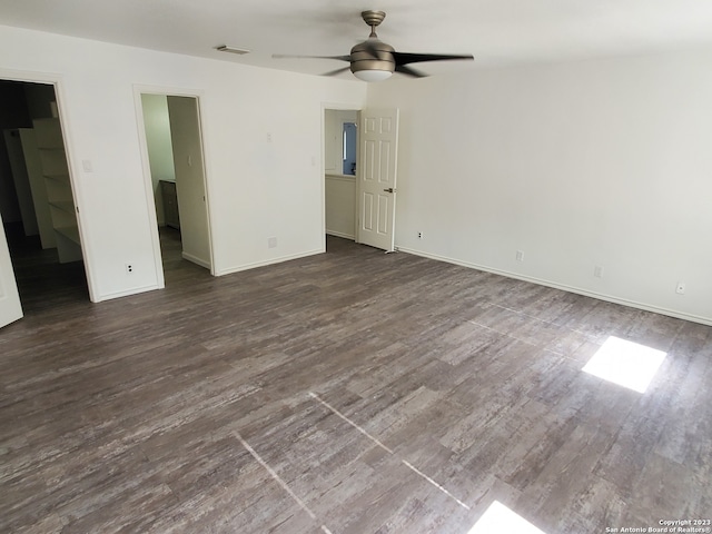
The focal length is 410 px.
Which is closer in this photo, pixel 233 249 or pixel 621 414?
pixel 621 414

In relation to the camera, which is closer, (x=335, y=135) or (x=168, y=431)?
(x=168, y=431)

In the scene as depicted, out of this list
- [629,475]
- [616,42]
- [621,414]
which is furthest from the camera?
[616,42]

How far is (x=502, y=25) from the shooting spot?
9.69 ft

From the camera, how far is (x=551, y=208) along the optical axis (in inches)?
184

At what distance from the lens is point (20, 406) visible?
2578 millimetres

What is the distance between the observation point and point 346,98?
591 cm

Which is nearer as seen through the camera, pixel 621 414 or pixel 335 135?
pixel 621 414

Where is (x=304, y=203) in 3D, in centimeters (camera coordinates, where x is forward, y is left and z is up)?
(583, 73, 90)

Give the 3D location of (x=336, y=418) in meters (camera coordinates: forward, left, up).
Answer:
(2.51, 0.12, -0.92)

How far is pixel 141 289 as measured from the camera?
453 centimetres

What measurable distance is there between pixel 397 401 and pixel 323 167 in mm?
4042

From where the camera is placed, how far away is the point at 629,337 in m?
3.59

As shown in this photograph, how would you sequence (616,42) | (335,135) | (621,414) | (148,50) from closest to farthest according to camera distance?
1. (621,414)
2. (616,42)
3. (148,50)
4. (335,135)

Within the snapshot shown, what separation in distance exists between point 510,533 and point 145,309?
12.0 ft

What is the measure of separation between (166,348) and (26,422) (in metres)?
1.01

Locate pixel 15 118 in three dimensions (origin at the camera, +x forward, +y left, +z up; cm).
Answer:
(685, 565, 246)

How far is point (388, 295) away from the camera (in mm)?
4512

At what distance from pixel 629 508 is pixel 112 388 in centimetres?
303

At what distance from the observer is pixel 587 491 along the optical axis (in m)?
1.99

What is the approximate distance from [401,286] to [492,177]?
5.88 feet

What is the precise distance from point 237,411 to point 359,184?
4.53 metres

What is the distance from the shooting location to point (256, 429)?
2.41 meters
